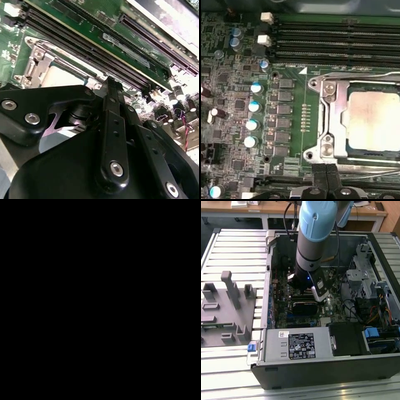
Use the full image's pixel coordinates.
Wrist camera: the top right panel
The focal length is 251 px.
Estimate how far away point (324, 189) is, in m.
0.124
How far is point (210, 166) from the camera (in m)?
0.186
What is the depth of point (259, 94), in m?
0.199
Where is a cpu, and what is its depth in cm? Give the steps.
Position in the image: (377, 119)
Endpoints: (372, 150), (376, 91)
Apparent size = √((376 − 372)² + (150 − 91)²) = 59 px
Real size ≈ 4.4 cm
Depth = focal length × real size / apparent size = 251 × 4.4 / 59 = 18.7 cm
